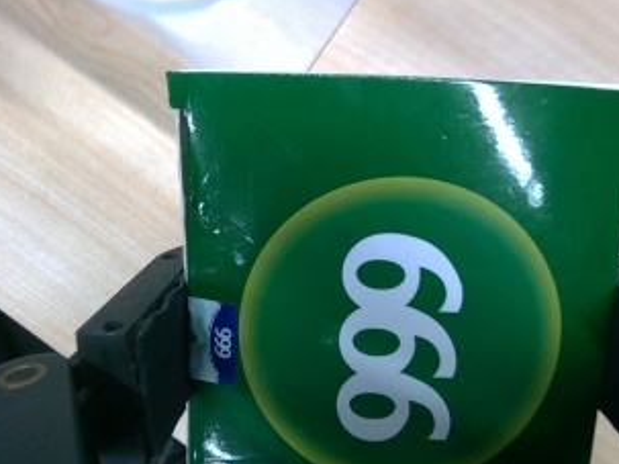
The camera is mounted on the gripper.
in the frame, does the label seen at (211, 313) sit left or right of the green packet seen at (405, 203)?
A) right B) left
=> B) left
In the image, to move the label seen at (211, 313) to the green packet seen at (405, 203), is the direction down or up?
A) up B) down
=> A) up
